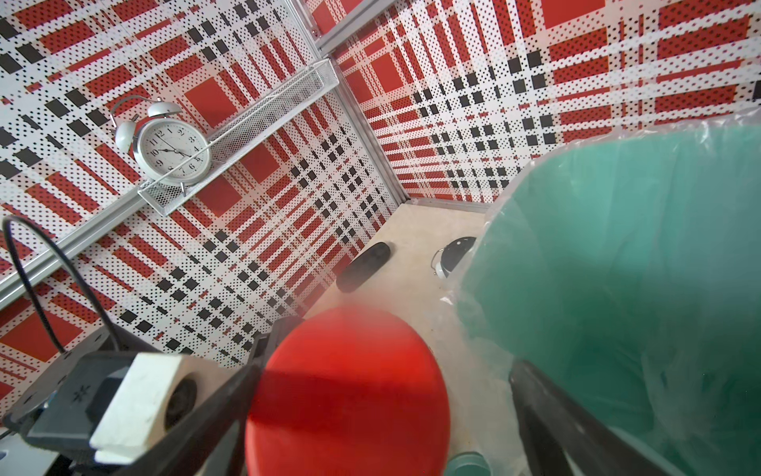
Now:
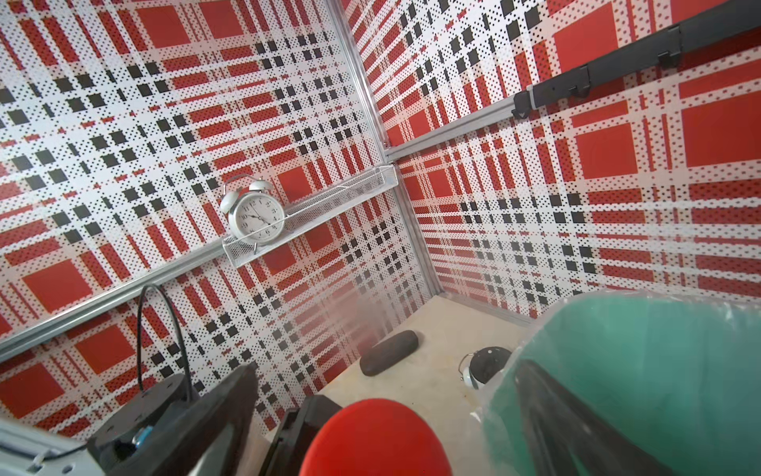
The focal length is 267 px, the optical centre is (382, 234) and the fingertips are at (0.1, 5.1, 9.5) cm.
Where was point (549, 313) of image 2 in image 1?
[517, 180]
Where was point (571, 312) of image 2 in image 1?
[539, 175]
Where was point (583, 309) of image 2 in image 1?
[551, 168]
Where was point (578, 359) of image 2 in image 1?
[544, 222]
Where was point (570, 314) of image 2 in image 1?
[538, 177]
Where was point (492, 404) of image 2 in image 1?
[463, 284]
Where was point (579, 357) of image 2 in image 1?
[546, 220]
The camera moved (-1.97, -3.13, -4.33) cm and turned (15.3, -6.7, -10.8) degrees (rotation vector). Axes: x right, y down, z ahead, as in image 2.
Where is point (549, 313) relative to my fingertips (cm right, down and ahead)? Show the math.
Match in image 1: (517, 180)
Lens distortion: small, but non-square pixels can throw off triangulation
Estimated depth: about 27.4 cm
Right of the camera: about 17.1 cm
Down from the camera: about 7.6 cm
Offset = (right, down, depth) - fingertips = (17.1, 7.6, 27.4) - (0.1, 5.1, 9.5) = (17.0, 2.5, 17.9) cm
Is that point where the fingertips would close? no
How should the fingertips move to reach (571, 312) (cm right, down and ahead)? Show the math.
Match in image 1: (539, 175)
Lens distortion: small, but non-square pixels can throw off triangulation
Estimated depth: about 26.9 cm
Right of the camera: about 19.0 cm
Down from the camera: about 7.4 cm
Offset = (right, down, depth) - fingertips = (19.0, 7.4, 26.9) - (0.1, 5.1, 9.5) = (18.9, 2.3, 17.4) cm
Is that point where the fingertips would close? no
